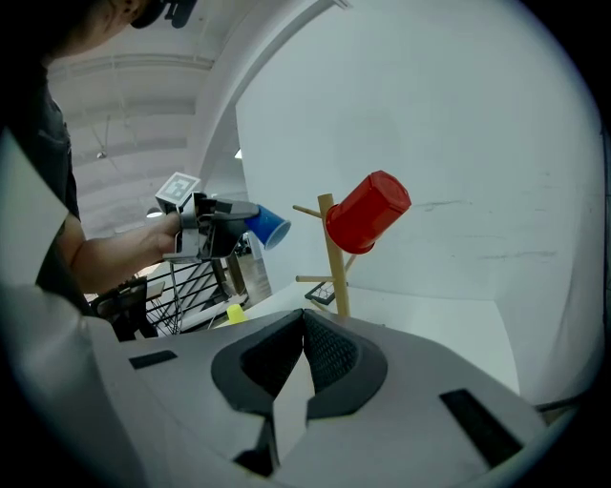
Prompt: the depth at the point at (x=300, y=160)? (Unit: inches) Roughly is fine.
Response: 23 inches

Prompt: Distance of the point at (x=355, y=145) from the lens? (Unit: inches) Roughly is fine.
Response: 16 inches

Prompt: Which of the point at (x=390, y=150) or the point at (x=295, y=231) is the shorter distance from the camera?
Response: the point at (x=390, y=150)

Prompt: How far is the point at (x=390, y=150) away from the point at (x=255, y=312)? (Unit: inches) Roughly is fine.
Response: 29 inches

